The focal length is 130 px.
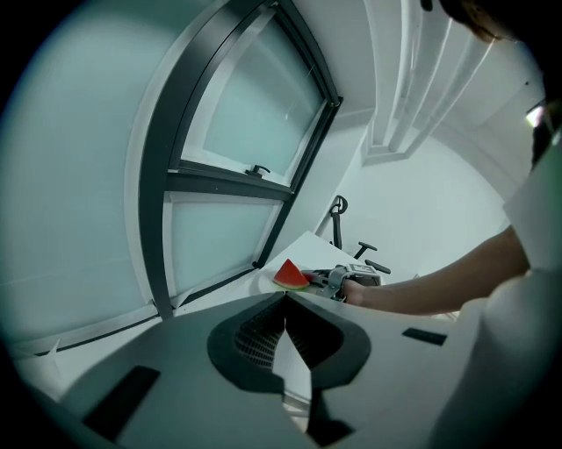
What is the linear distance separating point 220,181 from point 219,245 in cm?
44.8

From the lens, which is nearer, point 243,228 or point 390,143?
point 243,228

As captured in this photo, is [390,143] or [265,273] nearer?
[265,273]

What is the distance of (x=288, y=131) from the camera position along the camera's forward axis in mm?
698

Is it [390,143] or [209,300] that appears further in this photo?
[390,143]

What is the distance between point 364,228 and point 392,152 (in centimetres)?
109.0

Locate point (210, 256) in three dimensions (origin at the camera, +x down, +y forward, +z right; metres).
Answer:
(0.198, 0.764, -0.450)

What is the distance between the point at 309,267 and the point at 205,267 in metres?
0.671

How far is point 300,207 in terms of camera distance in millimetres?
1017

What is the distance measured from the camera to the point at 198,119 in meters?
0.344

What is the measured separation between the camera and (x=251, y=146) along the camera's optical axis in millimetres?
582

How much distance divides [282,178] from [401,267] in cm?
187.8

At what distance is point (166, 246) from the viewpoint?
1.606 ft

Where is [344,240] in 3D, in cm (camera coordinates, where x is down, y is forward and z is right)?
(21.6, 173.2, 86.8)

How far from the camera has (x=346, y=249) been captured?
5.672 ft

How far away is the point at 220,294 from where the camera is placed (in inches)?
34.52

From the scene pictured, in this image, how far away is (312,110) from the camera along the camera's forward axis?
0.727 meters
